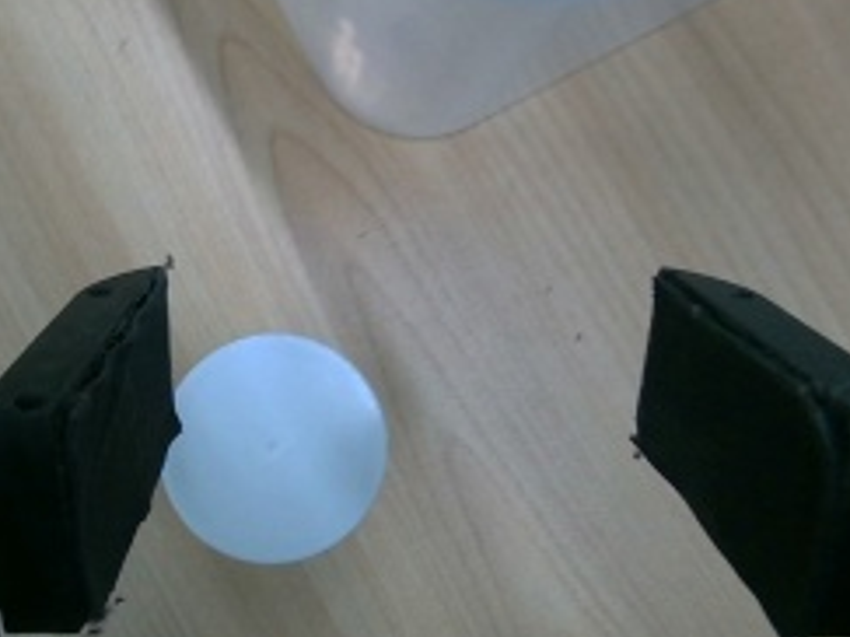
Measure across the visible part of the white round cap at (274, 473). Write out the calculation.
Real size ≈ 4.0 cm
Opposite edges: (261, 563), (294, 338)
Size in pixels = √((294 − 261)² + (563 − 338)²) = 227 px
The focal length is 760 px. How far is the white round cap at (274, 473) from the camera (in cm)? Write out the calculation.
Depth = focal length × real size / size in pixels = 760 × 4.0 / 227 = 13.4 cm
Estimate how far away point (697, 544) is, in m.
0.192
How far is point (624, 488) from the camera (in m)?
0.192
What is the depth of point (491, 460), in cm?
19.0
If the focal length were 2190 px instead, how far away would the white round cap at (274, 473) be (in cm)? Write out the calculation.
Depth = focal length × real size / size in pixels = 2190 × 4.0 / 227 = 38.6 cm
